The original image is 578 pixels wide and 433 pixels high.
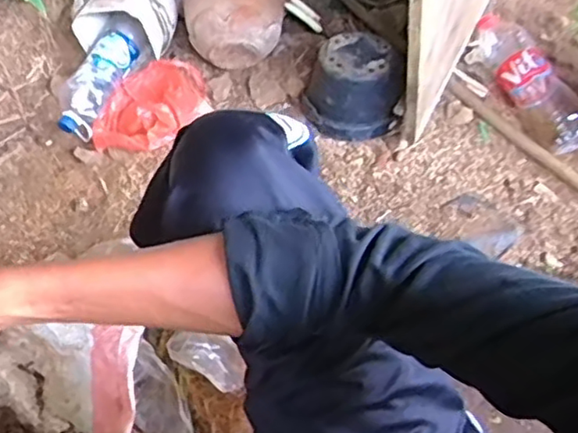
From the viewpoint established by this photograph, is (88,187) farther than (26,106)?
No

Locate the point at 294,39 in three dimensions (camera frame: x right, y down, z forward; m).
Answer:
(0.010, -0.384, 1.343)

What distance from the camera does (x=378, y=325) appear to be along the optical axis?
384 millimetres

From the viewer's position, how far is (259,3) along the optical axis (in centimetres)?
113.7

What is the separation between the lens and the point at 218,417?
2.707 feet

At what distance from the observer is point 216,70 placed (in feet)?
4.13

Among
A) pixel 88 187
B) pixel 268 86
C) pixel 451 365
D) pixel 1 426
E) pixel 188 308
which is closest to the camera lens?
pixel 451 365

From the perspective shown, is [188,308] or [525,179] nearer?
[188,308]

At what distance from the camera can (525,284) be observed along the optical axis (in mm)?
347

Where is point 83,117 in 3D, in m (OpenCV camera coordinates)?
(-0.384, -0.186, 1.131)

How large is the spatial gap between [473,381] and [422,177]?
77.5 centimetres

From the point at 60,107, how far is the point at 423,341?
1026 millimetres

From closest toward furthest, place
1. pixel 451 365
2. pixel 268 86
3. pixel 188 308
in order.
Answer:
pixel 451 365
pixel 188 308
pixel 268 86

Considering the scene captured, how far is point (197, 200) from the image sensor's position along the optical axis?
1.530ft

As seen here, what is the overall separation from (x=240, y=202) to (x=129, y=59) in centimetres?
84.8

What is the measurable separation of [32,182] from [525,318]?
981mm

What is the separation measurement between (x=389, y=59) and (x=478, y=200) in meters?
0.28

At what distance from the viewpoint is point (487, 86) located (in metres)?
1.22

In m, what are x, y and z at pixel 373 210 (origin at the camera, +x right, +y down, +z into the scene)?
(0.140, -0.011, 1.048)

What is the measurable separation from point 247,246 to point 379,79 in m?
0.74

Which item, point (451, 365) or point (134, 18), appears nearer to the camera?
point (451, 365)

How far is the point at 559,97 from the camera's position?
1.16 m

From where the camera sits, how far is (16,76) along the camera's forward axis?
1248mm
